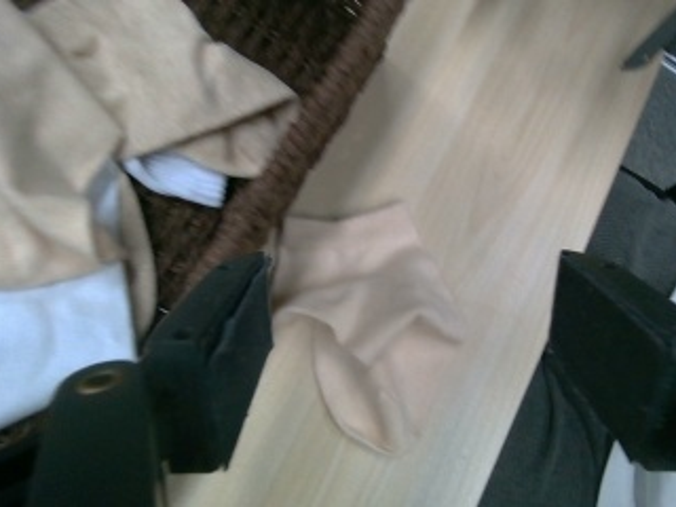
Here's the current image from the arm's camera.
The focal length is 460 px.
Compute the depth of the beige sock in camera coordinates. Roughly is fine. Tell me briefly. Estimated at 249 millimeters.
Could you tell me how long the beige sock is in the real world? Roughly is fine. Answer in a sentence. I'd say 125 millimeters.
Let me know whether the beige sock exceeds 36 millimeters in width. yes
